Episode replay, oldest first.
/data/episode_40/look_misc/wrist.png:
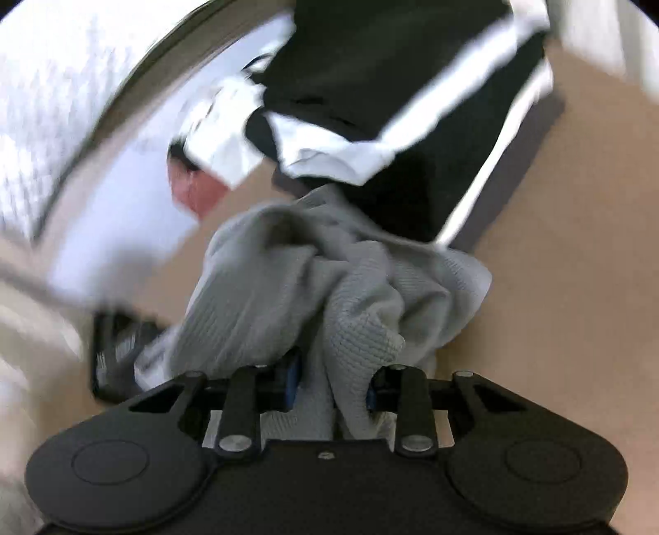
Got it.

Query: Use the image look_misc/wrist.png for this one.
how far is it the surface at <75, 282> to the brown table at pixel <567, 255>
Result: 124.7 centimetres
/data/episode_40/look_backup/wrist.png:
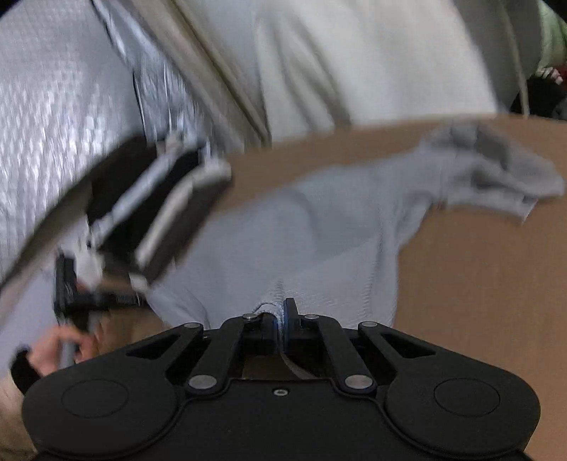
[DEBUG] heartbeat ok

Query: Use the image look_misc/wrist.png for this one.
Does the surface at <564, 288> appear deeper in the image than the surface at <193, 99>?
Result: no
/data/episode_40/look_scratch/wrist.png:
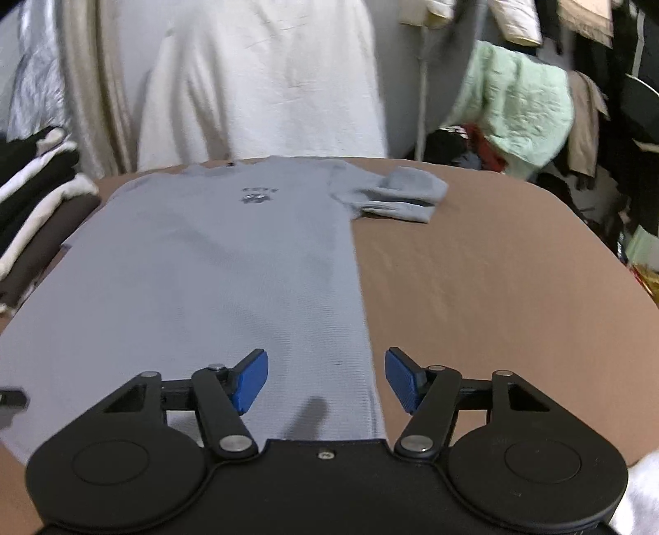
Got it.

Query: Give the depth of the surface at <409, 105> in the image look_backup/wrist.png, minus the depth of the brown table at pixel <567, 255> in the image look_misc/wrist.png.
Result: 36.0 centimetres
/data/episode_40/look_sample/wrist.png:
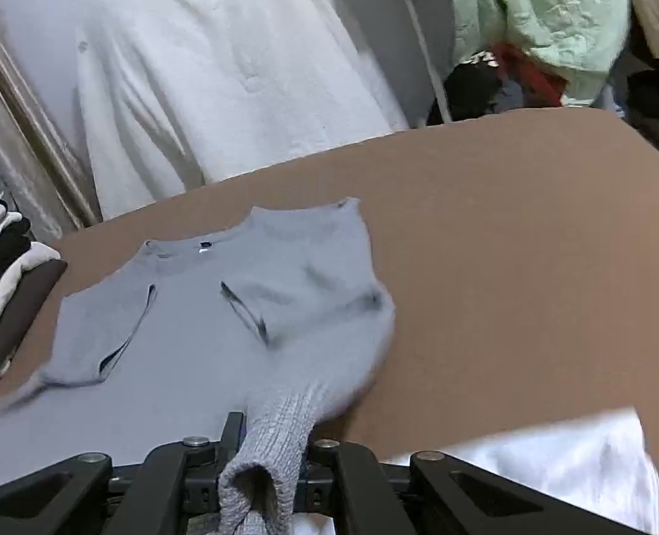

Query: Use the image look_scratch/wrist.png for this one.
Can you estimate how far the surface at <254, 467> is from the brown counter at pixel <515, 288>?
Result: 35.2 centimetres
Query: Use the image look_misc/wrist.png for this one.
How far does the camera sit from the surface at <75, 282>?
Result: 79.3 centimetres
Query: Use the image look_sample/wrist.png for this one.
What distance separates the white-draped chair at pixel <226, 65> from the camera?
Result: 103.4 centimetres
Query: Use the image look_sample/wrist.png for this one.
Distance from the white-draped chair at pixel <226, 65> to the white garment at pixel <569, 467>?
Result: 107.1 centimetres
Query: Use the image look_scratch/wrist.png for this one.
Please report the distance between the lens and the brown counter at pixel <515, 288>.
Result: 30.8 centimetres
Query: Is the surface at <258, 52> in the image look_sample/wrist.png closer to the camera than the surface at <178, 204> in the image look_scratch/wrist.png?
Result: no
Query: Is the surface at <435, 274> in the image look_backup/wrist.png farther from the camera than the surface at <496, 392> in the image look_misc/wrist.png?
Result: yes
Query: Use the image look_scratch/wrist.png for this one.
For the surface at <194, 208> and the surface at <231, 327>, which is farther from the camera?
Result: the surface at <194, 208>
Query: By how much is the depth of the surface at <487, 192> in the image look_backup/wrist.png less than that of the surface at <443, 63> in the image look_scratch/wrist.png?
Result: 46.3 centimetres
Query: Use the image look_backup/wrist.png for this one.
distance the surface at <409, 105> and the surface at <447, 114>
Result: 11.3 centimetres
